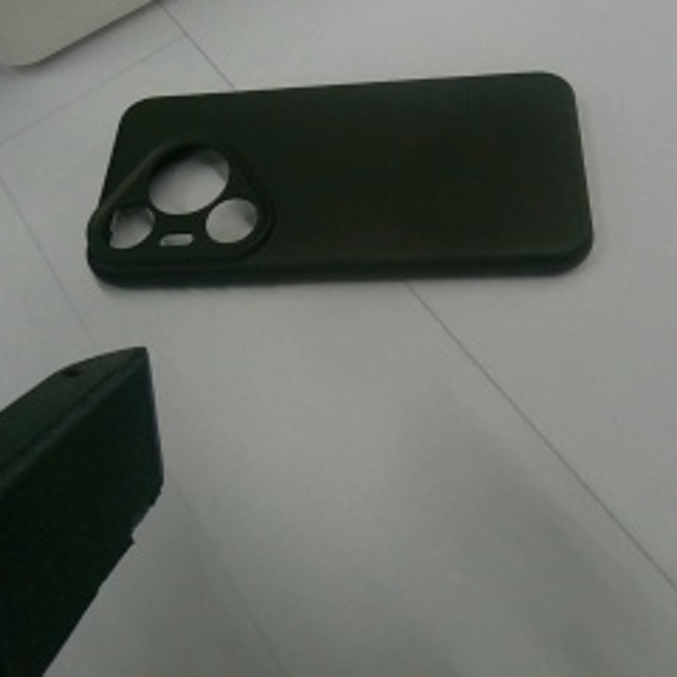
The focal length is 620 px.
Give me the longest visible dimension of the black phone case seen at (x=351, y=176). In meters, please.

0.162 meters.

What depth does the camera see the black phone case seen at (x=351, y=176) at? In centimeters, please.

The depth is 20.4 centimeters.

